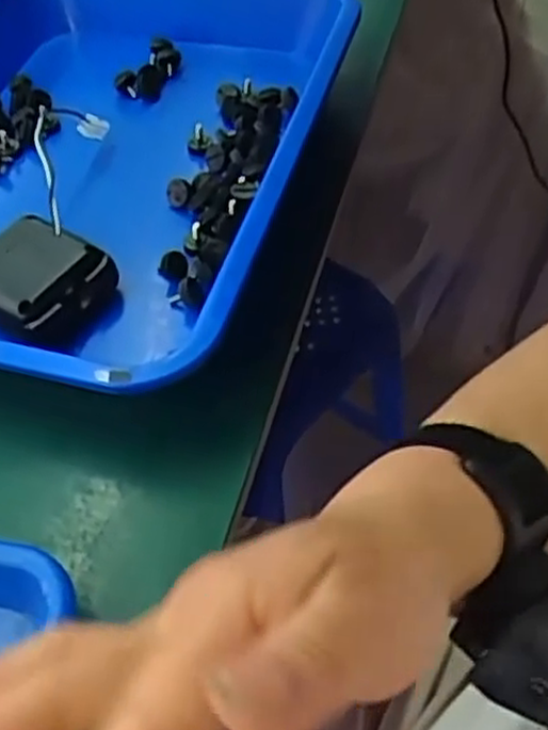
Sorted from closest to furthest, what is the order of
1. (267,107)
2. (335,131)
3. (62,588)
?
(62,588)
(267,107)
(335,131)

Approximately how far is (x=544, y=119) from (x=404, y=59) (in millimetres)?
188

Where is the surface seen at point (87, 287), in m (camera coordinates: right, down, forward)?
(-0.098, -0.041, 0.419)

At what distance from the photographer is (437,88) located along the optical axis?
1050mm

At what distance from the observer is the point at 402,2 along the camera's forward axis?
0.655 meters

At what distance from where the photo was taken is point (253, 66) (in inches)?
23.83

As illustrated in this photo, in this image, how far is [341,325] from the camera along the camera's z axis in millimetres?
853

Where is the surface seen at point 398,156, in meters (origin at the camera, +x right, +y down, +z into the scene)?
(0.170, -0.291, 1.159)

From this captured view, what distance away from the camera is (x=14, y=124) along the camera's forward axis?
534 mm

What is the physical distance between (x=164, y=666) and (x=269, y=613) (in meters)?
0.027

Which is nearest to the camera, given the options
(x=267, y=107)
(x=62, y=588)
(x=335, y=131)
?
(x=62, y=588)

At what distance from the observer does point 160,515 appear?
36.6 cm

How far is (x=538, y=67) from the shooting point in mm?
971

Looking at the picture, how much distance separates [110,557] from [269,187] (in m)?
0.205

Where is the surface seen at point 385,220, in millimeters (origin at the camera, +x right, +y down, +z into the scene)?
(169, -224, 1283)

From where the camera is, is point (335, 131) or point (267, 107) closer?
point (267, 107)

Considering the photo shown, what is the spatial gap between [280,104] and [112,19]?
17.4 cm

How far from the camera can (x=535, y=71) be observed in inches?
38.35

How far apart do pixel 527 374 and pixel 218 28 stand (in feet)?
1.266

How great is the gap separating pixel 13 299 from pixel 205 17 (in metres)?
0.309

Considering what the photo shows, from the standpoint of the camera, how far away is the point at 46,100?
54.6 cm
